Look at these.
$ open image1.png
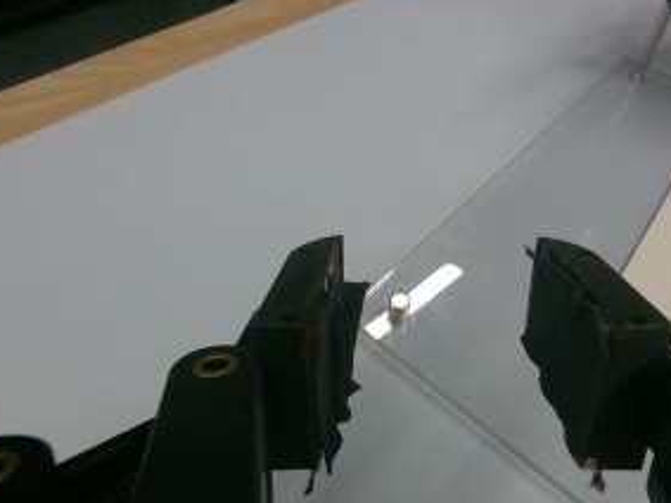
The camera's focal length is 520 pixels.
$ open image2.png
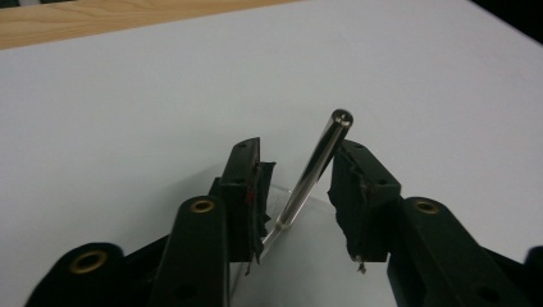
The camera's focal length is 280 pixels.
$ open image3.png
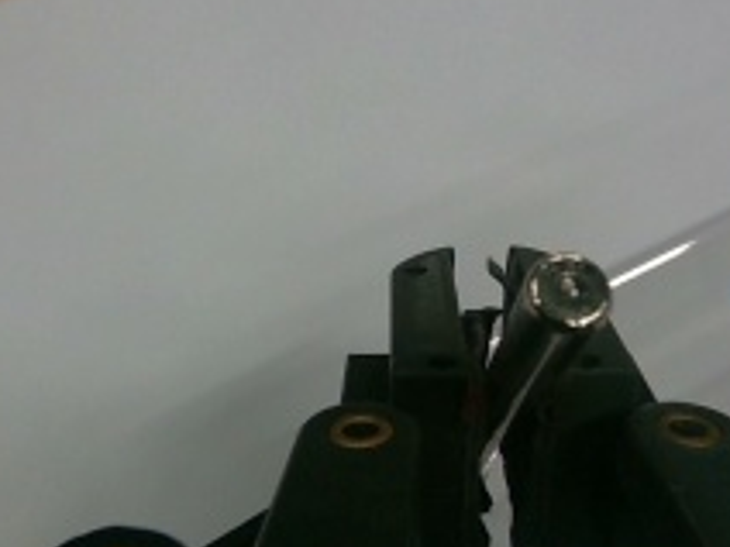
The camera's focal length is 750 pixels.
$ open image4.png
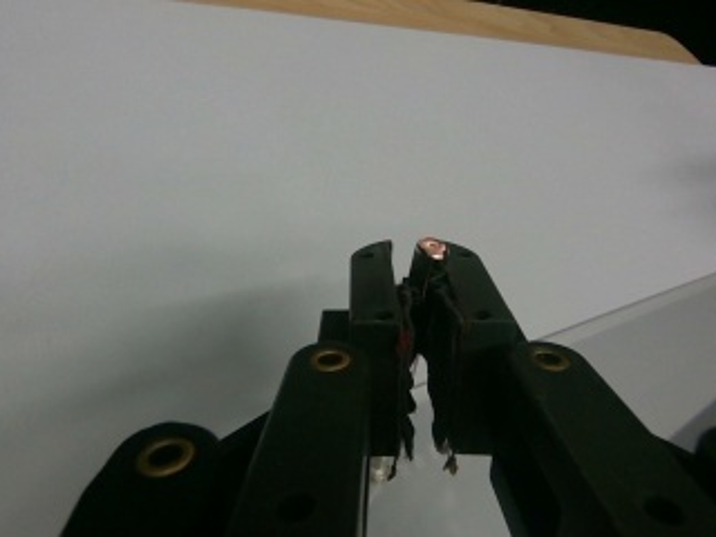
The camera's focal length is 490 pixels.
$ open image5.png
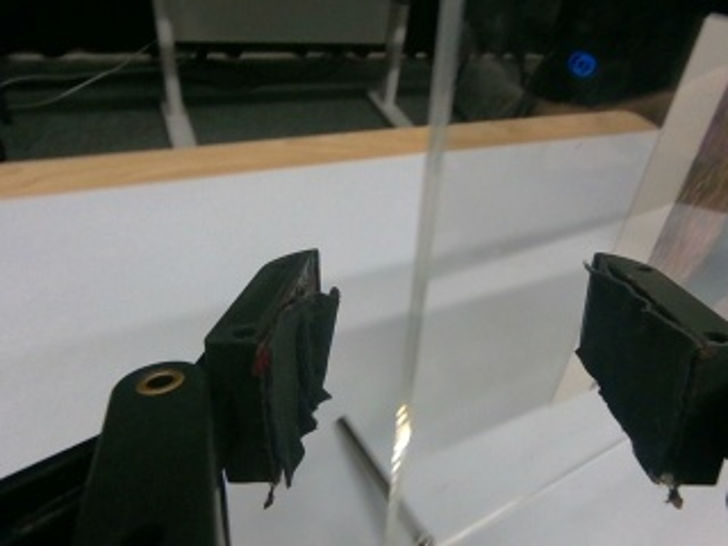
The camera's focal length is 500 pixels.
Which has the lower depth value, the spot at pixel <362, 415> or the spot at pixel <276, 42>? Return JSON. {"answer": "spot at pixel <362, 415>"}
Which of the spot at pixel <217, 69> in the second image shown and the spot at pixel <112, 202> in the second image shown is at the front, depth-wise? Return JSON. {"answer": "spot at pixel <112, 202> in the second image shown"}
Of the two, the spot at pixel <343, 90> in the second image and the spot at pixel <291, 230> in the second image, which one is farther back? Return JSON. {"answer": "spot at pixel <343, 90> in the second image"}
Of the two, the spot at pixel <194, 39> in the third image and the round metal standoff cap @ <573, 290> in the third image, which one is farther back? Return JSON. {"answer": "spot at pixel <194, 39> in the third image"}
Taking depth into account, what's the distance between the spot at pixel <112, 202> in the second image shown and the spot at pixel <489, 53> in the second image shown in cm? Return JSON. {"answer_cm": 35.2}
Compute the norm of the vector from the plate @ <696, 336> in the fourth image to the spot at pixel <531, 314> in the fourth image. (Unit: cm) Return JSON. {"answer_cm": 9.0}
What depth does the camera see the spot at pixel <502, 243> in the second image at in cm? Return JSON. {"answer_cm": 14.3}
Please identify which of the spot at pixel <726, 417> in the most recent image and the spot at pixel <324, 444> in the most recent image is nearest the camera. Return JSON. {"answer": "spot at pixel <726, 417> in the most recent image"}
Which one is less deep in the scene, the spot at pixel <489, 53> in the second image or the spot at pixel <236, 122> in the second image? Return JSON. {"answer": "spot at pixel <236, 122> in the second image"}
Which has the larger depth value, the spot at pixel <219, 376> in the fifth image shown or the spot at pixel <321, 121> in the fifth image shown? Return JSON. {"answer": "spot at pixel <321, 121> in the fifth image shown"}
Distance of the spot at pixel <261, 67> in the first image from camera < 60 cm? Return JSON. {"answer": true}
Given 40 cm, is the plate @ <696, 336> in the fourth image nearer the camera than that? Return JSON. {"answer": true}
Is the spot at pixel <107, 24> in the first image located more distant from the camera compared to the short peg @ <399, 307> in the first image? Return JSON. {"answer": true}
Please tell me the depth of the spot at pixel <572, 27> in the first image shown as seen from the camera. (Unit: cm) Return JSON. {"answer_cm": 32.8}
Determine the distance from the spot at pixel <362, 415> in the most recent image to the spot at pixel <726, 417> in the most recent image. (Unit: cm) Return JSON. {"answer_cm": 18.3}
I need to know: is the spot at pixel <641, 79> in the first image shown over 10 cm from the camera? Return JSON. {"answer": true}
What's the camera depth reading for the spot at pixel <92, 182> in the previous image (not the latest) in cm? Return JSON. {"answer_cm": 14.5}
